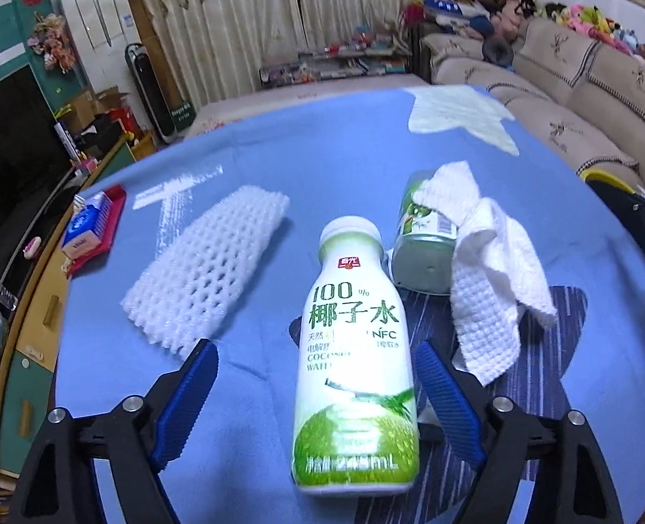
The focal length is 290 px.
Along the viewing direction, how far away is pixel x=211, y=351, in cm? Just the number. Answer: 10.4
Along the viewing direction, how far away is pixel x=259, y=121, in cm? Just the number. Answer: 32.5
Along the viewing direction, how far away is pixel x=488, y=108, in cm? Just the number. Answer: 33.0
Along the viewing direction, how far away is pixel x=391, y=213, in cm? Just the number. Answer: 23.0
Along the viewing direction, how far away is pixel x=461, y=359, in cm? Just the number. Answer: 12.4
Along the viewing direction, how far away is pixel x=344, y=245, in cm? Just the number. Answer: 15.9
